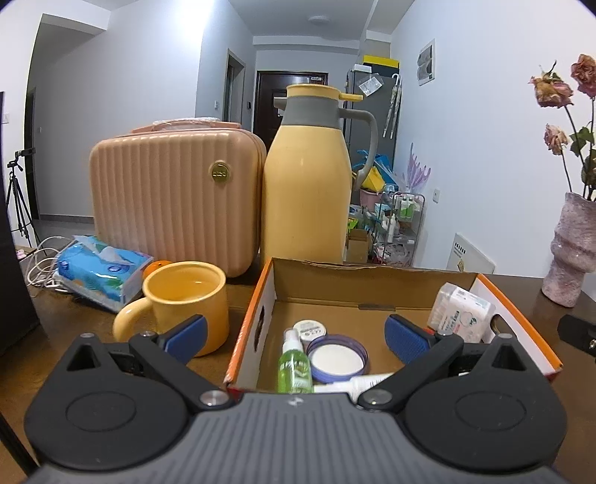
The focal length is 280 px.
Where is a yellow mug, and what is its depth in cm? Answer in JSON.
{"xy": [178, 291], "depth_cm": 32.8}
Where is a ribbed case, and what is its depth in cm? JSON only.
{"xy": [160, 202], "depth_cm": 38.4}
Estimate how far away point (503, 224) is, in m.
0.951
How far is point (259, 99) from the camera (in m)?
4.146
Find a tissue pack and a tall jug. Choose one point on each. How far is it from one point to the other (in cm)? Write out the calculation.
Tissue pack: at (106, 274), depth ≈ 31.1 cm
Tall jug: at (307, 175), depth ≈ 37.2 cm
Offset in the image plane ≈ 30.3 cm
Depth offset = 37.2 - 31.1 = 6.1 cm
Straight-line distance = √(offset in the image plane² + depth offset²) = √(30.3² + 6.1²) = 30.9 cm
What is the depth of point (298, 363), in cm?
25.3
